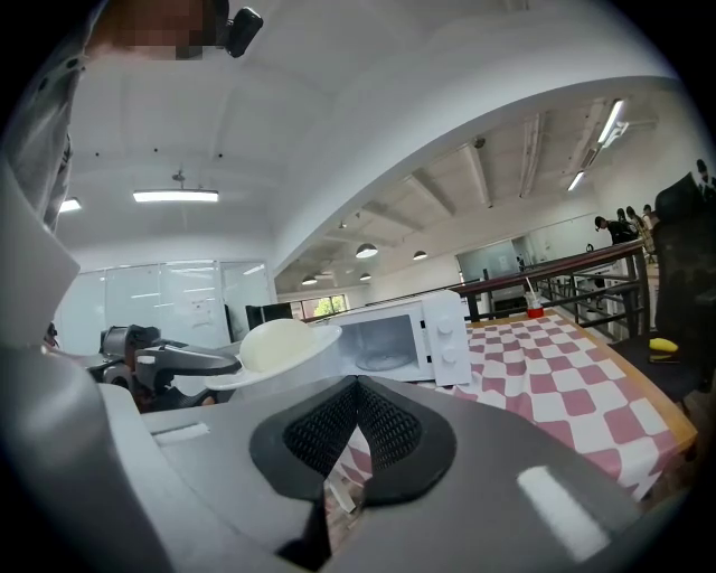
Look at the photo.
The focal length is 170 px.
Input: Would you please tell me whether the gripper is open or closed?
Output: The gripper looks closed, with its black fingertips meeting at the tips.
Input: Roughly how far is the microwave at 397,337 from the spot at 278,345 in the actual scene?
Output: 0.64 m
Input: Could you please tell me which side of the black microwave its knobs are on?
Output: The microwave is actually white, and its knobs are on the right side of its front.
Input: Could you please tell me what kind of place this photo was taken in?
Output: A large indoor room with white walls
